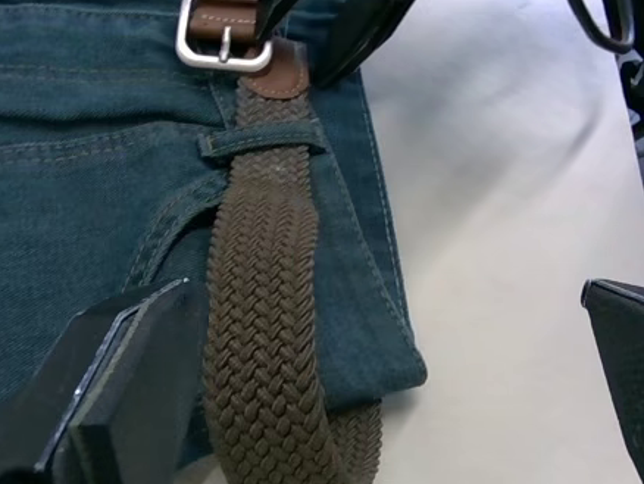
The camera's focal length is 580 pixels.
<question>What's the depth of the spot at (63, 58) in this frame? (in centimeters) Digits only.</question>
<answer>25.0</answer>
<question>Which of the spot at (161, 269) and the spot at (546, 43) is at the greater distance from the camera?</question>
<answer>spot at (546, 43)</answer>
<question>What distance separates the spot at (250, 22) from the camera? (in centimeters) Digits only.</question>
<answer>25.0</answer>
